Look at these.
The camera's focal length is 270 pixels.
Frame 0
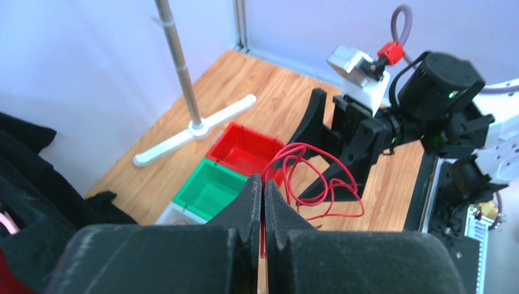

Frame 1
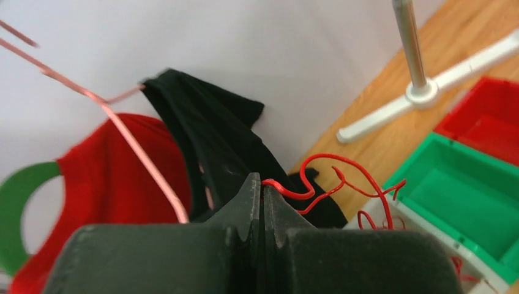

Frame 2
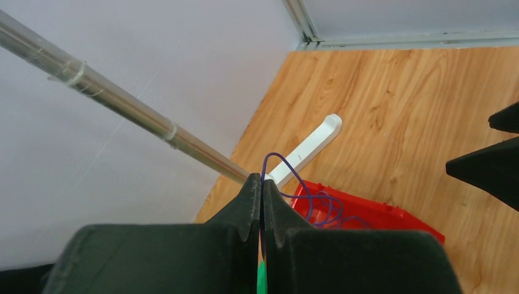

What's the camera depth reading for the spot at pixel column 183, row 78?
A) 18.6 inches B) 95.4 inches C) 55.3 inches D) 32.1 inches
A
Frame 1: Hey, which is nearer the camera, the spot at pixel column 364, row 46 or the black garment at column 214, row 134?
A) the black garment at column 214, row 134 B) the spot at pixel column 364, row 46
A
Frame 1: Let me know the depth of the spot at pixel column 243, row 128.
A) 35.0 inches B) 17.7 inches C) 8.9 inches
B
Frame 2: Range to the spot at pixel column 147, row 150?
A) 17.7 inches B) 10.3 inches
A
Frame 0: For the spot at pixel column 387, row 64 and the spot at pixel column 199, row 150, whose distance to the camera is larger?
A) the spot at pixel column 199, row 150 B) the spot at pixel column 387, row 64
A
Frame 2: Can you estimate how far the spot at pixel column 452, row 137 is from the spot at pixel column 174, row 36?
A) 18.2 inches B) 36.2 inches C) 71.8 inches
A
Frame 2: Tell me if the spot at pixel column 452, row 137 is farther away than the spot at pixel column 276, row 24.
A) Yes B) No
B
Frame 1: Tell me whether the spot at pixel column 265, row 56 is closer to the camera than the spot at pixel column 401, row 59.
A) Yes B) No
A
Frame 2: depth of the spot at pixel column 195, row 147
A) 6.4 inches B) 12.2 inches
B
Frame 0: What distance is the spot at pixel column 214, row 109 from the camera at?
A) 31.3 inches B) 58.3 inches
A
